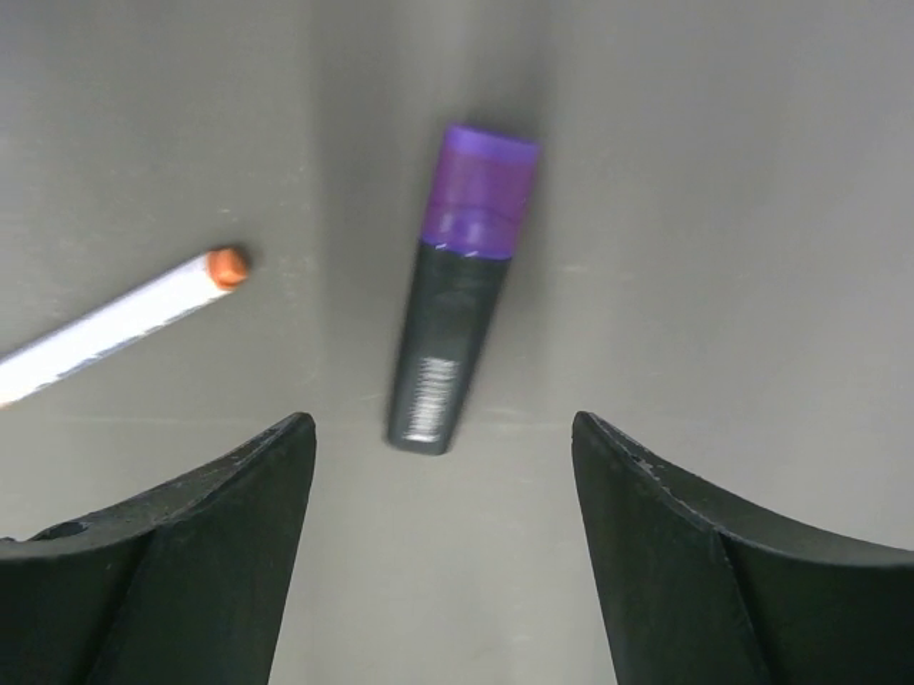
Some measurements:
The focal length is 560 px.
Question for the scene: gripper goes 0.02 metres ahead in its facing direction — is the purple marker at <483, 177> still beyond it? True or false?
True.
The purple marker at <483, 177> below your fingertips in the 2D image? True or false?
False.
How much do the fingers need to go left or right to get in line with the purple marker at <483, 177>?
Right by 0.01 metres.
